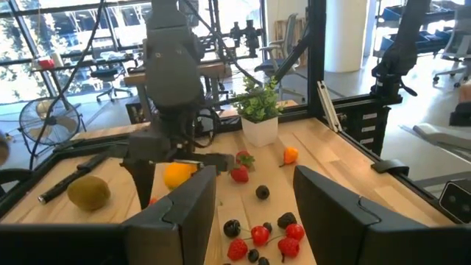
Q: Which sideways move, left or right, gets the gripper away from the small dark round berry at <232, 224>?
A: right
Q: Could the fingertips reach the fruit at <238, 249> by traveling at most 100 mm in a straight line? Answer yes or no.
A: No.
